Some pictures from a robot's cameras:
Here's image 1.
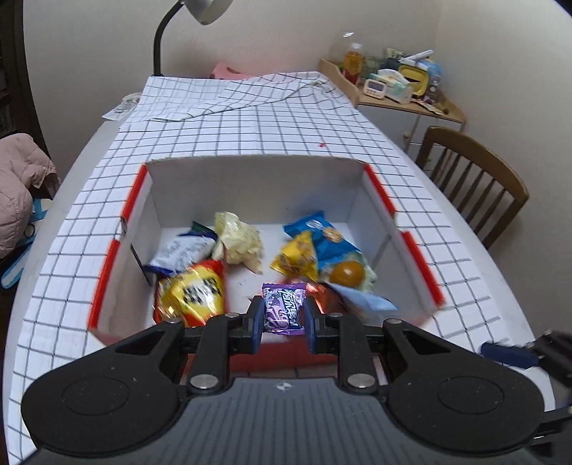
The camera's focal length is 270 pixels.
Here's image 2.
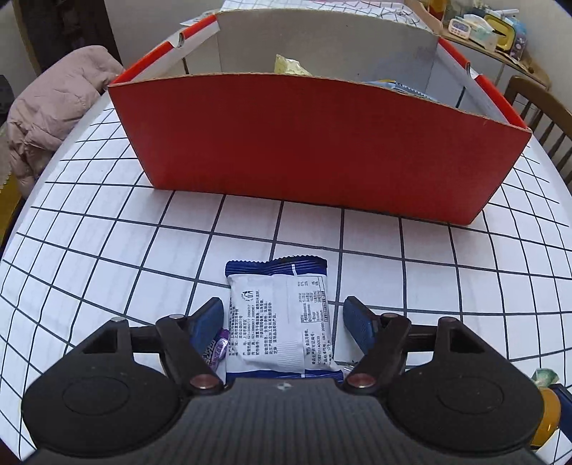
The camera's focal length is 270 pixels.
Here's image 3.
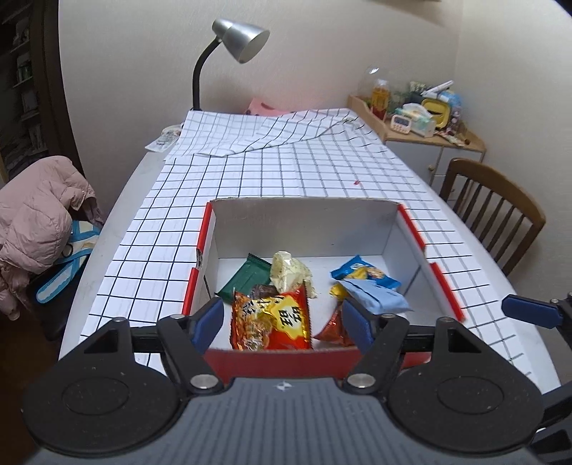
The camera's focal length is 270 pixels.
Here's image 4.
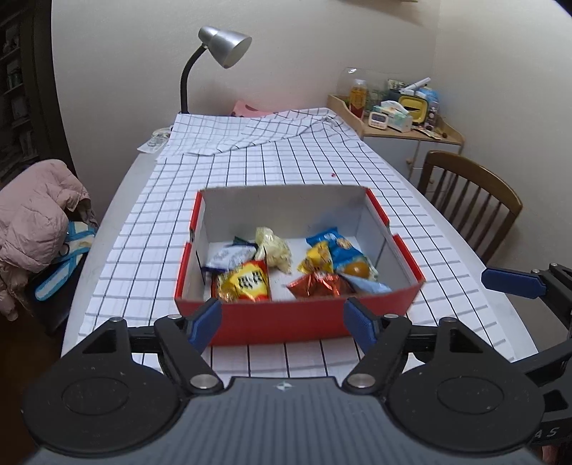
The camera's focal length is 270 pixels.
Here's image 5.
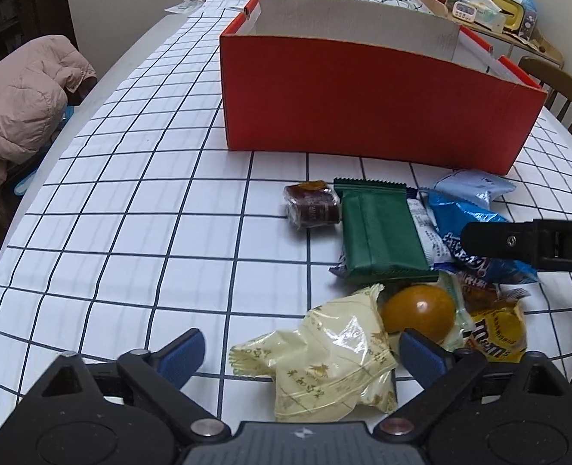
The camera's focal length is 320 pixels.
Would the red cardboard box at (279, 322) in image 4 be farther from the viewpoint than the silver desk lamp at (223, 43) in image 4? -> nope
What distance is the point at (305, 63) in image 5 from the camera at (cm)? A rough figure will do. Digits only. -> 21
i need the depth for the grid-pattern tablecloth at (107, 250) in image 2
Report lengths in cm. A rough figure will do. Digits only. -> 18
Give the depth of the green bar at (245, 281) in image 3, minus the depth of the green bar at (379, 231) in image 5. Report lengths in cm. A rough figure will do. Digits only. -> 18
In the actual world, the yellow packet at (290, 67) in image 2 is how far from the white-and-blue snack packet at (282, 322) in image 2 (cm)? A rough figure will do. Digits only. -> 24
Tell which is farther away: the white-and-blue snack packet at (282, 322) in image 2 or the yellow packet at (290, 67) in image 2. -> yellow packet
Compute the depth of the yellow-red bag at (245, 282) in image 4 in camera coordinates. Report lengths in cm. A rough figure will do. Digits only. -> 32
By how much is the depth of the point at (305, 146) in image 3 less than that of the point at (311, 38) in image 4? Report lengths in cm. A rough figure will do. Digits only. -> 13
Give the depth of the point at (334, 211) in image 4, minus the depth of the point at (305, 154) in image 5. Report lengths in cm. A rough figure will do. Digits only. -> 18
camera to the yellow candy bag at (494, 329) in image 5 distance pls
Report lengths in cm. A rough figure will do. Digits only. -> 15
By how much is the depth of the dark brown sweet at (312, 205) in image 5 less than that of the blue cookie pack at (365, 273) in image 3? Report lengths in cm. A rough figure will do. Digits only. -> 14
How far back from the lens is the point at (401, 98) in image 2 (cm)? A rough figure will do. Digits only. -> 11
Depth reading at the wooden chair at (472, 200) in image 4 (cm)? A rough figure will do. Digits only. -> 88
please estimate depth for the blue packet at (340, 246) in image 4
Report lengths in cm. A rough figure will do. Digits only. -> 42
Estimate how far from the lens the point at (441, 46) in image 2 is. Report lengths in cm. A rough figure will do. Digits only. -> 21
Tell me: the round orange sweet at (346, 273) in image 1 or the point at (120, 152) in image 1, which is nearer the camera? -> round orange sweet at (346, 273) in image 1
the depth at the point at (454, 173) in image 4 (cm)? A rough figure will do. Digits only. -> 88
